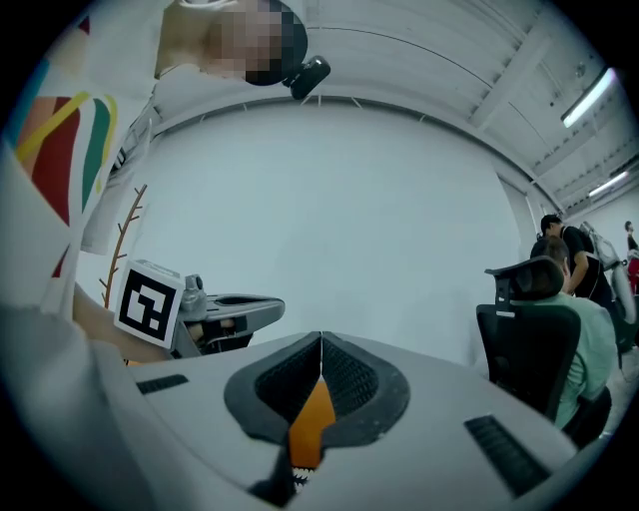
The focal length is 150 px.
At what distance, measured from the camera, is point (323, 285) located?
2.277ft

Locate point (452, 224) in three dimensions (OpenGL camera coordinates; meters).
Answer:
(0.856, 0.202, -0.782)

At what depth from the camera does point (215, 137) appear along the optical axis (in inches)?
36.47

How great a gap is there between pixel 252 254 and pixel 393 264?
72.0 centimetres

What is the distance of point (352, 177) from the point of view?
2.719 feet

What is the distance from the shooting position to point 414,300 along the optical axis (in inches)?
26.86

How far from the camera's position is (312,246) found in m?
0.73

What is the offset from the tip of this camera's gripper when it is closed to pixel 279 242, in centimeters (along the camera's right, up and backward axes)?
(-20.1, 11.9, -62.9)

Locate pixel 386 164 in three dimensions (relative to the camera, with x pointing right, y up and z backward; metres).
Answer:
(0.437, 0.603, -0.861)

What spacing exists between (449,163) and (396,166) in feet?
1.90

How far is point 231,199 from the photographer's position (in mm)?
790

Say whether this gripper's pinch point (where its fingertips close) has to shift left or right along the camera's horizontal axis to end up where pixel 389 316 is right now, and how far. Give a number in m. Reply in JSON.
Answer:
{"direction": "right", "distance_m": 0.342}

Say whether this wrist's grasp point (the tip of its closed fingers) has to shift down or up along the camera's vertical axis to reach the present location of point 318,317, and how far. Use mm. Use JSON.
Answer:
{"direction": "down", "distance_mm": 235}

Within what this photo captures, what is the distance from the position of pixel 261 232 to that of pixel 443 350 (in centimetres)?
119.1

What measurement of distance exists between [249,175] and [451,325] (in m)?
1.50

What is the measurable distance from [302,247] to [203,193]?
2.560ft

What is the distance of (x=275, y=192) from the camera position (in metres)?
0.80

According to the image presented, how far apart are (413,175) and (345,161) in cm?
47.1

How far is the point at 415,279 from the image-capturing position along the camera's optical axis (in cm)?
70.6

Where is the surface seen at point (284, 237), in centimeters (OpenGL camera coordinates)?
(-18.4, 9.1, -74.1)

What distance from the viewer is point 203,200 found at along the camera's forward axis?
79.3 cm

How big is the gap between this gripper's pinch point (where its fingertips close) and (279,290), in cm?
62.0
